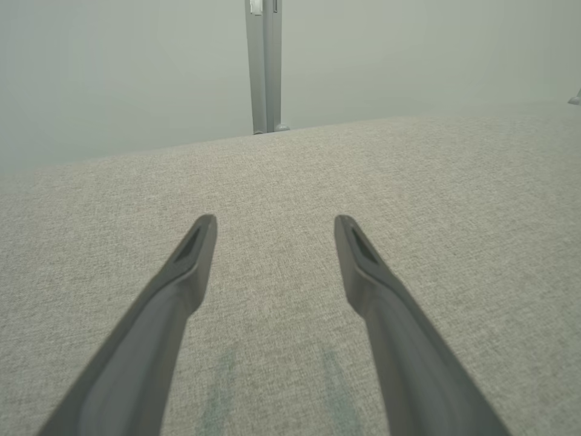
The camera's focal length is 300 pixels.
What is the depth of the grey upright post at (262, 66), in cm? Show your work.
Actual span: about 7.1 cm
Endpoints: (248, 67), (281, 65)
Apparent span = sqrt((281 - 248)^2 + (67 - 65)^2) = 33 px
Depth = focal length * actual span / apparent span = 300 * 7.1 / 33 = 64.5 cm
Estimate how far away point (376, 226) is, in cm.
20.8
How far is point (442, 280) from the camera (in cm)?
17.2
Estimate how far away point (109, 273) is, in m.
0.184
